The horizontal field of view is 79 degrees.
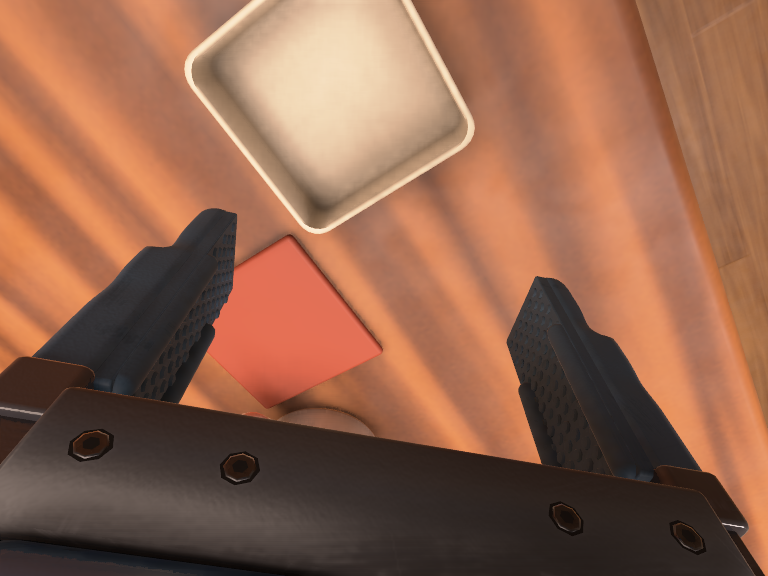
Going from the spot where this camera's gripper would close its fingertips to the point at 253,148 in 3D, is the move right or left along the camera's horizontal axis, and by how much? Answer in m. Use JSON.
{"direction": "left", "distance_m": 0.057}

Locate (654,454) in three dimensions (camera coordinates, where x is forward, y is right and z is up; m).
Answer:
(0.090, 0.052, -0.032)

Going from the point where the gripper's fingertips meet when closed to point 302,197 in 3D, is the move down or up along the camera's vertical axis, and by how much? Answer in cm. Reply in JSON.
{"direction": "up", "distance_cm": 4.2}

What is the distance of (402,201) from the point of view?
0.244m

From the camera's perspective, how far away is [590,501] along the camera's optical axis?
0.216 ft

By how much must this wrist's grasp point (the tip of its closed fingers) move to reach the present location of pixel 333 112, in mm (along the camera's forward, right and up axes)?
(66, -23, 80)

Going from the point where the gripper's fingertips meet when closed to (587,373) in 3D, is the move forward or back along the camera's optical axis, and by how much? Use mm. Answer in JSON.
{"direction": "back", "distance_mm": 43}

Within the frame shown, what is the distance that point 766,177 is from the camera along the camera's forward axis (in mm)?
1180

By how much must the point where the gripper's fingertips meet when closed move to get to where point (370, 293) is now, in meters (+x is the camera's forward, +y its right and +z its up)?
(0.120, -0.007, -0.005)

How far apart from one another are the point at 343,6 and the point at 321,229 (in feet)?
0.310

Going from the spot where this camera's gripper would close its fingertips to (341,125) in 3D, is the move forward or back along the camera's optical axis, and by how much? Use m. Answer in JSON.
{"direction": "forward", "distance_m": 0.069}

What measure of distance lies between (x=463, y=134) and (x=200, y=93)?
0.109 metres

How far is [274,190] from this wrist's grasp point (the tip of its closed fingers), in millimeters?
85

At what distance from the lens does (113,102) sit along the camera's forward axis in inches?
8.73

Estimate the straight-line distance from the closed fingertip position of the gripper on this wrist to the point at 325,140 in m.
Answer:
0.104

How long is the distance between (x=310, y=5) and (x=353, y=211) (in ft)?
0.287

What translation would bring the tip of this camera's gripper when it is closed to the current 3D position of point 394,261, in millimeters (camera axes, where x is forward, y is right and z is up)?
(109, 7, 13)

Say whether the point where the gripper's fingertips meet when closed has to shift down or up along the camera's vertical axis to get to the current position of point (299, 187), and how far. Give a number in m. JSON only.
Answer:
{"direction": "up", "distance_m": 0.048}

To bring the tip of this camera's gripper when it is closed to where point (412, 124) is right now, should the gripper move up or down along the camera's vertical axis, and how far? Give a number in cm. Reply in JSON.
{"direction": "up", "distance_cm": 7.5}

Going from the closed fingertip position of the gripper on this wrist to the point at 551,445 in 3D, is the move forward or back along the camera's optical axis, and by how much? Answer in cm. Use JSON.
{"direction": "back", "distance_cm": 3.4}
